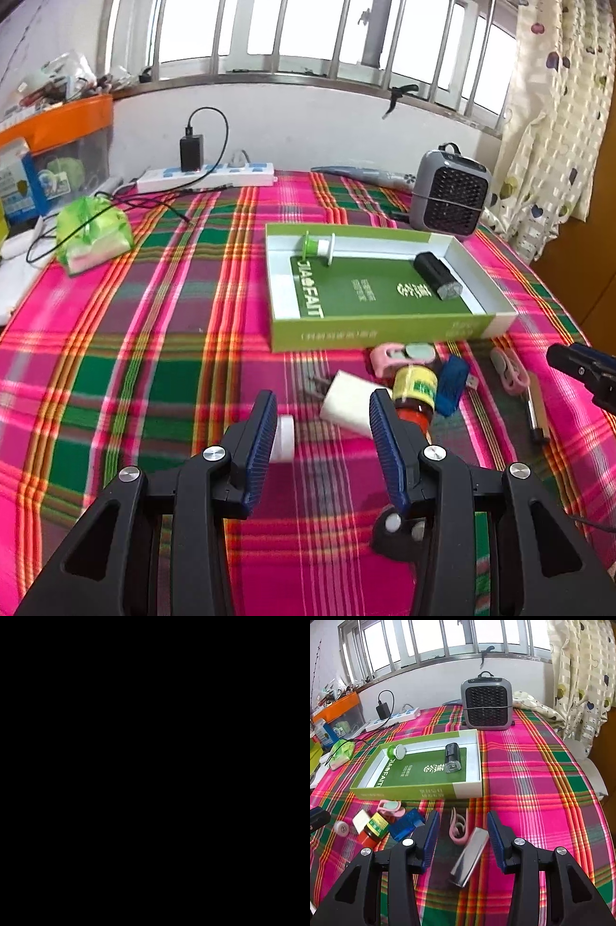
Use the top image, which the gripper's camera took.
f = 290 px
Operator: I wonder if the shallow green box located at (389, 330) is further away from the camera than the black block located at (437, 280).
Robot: no
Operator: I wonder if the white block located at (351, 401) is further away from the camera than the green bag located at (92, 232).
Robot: no
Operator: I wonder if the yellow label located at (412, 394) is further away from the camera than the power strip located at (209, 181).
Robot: no
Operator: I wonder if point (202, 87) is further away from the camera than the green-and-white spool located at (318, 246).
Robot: yes
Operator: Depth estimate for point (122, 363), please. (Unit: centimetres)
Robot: around 19.3 cm
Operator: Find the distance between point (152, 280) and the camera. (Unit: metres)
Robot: around 0.266 m
